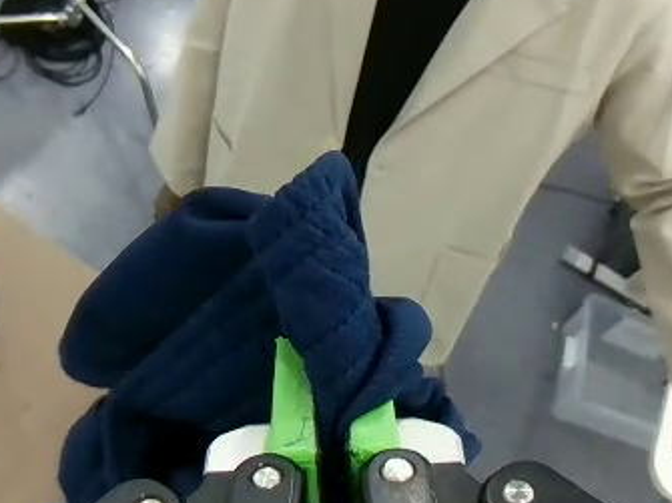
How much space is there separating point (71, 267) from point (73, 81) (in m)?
1.461

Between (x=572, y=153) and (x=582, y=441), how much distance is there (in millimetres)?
1113

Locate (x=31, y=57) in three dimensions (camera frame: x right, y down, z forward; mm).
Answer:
(-976, -614, 2143)

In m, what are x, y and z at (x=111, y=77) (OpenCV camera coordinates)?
(-0.707, -0.543, 2.181)

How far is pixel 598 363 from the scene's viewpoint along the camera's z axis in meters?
2.080

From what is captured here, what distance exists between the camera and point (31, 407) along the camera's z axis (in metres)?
0.774

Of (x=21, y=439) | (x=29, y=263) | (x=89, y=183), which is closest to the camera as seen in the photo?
(x=21, y=439)

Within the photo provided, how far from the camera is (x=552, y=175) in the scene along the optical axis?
8.172 ft

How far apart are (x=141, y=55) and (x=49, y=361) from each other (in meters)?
1.662

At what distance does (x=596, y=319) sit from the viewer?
2114 millimetres

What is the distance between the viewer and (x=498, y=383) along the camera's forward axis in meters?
2.012

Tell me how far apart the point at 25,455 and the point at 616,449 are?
1755 millimetres

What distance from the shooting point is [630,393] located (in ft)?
6.772

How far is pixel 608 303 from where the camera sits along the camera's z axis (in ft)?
6.920

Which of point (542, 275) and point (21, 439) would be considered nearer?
point (21, 439)

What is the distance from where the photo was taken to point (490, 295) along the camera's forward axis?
2.155 meters
